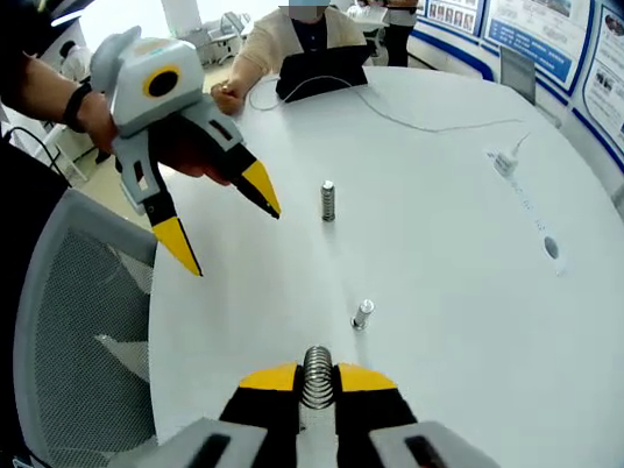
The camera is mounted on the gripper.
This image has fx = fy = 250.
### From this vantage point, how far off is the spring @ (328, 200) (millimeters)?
265

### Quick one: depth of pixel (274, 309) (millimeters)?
241

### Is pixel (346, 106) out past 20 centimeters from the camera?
Yep

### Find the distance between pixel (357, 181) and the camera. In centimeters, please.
33.3

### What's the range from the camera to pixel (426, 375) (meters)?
0.190

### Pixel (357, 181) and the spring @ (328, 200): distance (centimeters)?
9.0

